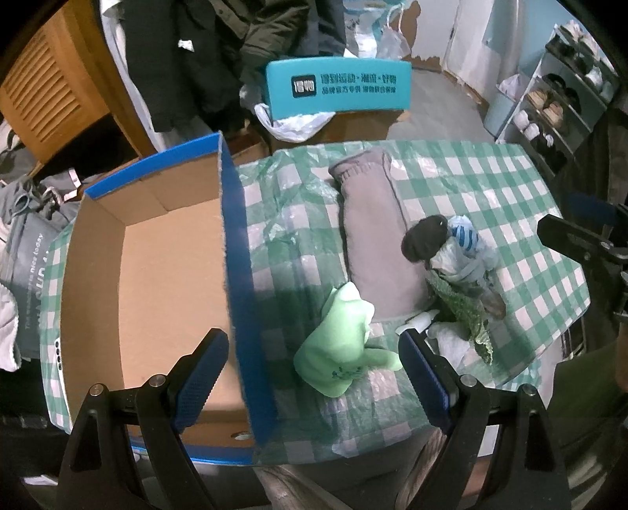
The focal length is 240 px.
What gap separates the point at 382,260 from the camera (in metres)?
0.244

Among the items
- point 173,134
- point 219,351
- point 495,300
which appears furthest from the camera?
point 173,134

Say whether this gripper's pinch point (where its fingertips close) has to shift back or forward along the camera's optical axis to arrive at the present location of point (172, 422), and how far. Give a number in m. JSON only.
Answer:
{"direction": "back", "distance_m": 0.079}

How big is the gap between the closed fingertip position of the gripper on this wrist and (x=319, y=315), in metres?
0.118

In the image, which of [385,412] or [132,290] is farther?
[132,290]

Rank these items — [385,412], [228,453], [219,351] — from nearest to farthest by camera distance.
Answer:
[219,351], [228,453], [385,412]

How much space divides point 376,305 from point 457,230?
0.467 ft

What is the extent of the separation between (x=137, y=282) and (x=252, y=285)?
0.181 m

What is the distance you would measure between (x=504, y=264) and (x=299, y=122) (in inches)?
18.74

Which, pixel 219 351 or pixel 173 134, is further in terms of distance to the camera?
pixel 173 134

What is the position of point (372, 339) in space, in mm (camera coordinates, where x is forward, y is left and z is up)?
(247, -65, -81)

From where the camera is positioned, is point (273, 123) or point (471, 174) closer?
point (471, 174)

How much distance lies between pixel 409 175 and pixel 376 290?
0.206 metres

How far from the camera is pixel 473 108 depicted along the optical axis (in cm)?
103.1

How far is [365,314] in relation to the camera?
0.204 metres

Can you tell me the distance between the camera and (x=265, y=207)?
0.304 meters

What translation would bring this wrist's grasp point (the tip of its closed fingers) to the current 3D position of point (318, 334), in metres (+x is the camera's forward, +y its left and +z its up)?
(0.066, -0.005, -0.024)

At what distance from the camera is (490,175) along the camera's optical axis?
34.1 centimetres

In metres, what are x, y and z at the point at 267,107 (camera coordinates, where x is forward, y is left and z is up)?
(0.436, 0.098, 0.341)

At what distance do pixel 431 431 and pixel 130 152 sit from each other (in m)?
1.046

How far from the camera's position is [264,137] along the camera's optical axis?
0.640 m

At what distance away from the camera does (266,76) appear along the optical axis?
36.9 centimetres

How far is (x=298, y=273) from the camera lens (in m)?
0.265

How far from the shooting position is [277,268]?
27.2 centimetres

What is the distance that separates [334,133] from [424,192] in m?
0.321

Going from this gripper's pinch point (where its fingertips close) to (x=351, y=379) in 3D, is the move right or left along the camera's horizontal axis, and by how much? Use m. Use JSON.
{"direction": "right", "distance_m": 0.038}

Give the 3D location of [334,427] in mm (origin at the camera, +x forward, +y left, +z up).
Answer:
(205, -22, -166)
